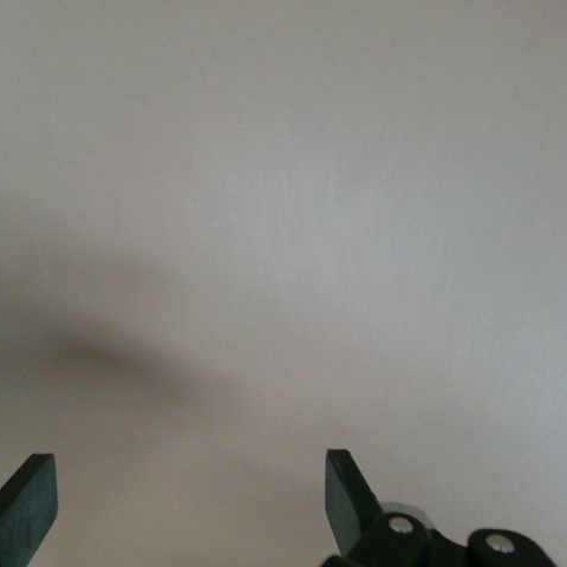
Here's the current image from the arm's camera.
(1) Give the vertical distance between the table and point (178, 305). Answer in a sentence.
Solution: Its height is 0.0 centimeters.
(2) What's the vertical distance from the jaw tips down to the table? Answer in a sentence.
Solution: The drop is 12.0 centimeters.
